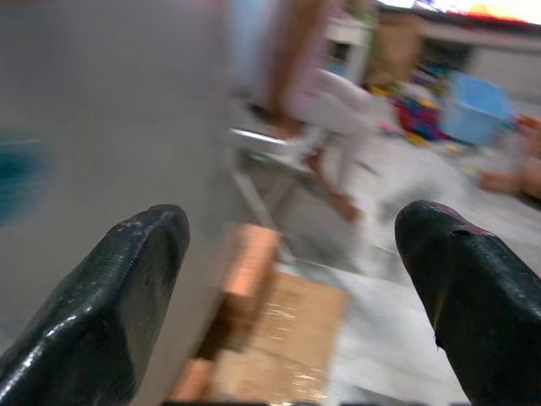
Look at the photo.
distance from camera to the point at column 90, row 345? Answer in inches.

Estimated at 2.2 in.

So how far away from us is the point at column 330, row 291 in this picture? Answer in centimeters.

Roughly 100.1 cm from the viewpoint.

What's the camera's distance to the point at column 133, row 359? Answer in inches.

2.7 in or so.

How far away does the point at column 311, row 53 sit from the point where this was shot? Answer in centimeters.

It's about 84.1 cm away.

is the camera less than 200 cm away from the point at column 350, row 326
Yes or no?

yes

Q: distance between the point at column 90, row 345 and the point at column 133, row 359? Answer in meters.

Somewhere around 0.014 m.

